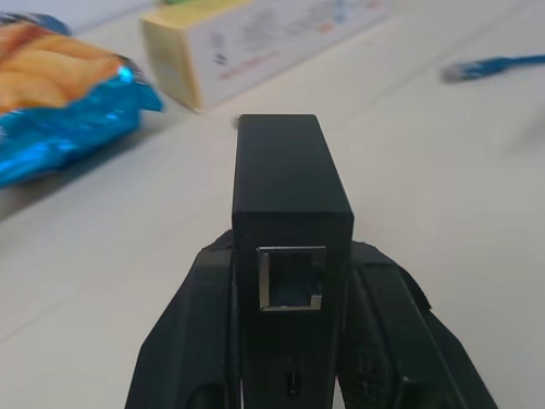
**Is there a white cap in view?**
no

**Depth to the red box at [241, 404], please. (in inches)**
red box not visible

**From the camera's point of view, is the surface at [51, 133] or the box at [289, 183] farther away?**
surface at [51, 133]

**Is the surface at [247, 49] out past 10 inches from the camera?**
yes

